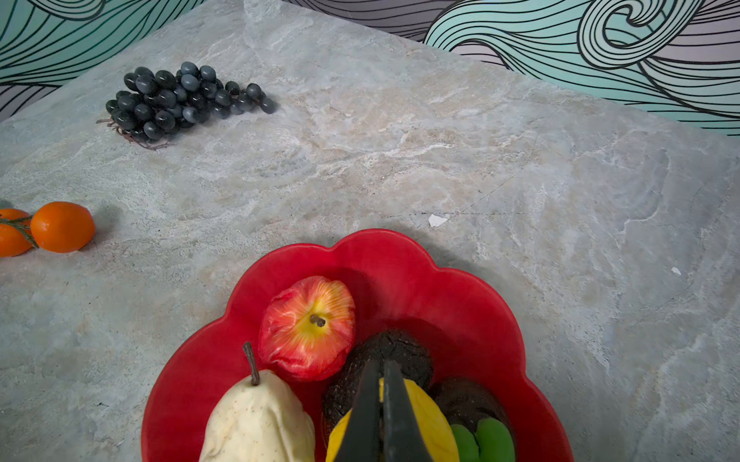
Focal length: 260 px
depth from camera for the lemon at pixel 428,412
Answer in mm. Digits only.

112

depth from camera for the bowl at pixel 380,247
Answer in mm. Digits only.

219

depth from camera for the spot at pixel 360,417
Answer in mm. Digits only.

67

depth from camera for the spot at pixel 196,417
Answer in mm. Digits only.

169

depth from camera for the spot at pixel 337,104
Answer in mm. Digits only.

372

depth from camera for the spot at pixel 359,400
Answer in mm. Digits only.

72

